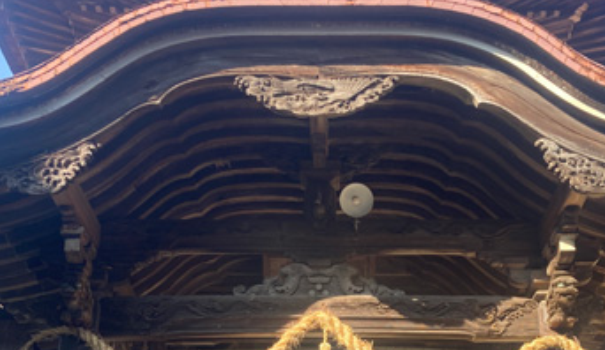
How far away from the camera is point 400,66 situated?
6438mm

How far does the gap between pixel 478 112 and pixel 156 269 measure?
12.0 feet

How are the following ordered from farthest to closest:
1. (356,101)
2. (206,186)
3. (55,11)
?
(55,11), (206,186), (356,101)

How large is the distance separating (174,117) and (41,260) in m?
1.80

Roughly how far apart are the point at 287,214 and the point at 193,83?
1.97m

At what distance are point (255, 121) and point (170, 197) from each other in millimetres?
1229

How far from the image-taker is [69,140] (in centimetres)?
630

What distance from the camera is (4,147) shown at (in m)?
6.28

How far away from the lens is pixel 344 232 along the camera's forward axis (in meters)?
7.43

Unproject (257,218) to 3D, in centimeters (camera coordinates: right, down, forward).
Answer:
(-43, 42, 772)

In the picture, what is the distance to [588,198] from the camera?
651 centimetres

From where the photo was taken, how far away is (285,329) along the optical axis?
690 cm

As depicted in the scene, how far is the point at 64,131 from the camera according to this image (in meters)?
6.35

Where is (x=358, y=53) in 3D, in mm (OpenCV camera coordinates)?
(451, -971, 6534)

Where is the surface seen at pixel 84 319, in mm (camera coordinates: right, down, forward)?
(-1880, 1243, 6882)

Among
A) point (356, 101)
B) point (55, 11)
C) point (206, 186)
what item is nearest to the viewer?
point (356, 101)

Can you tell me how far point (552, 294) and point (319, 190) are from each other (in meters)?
2.26

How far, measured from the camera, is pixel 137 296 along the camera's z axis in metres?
7.47

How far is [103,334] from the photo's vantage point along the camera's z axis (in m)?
7.06

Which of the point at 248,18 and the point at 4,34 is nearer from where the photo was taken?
the point at 248,18

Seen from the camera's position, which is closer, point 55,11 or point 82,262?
point 82,262

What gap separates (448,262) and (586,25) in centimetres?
396
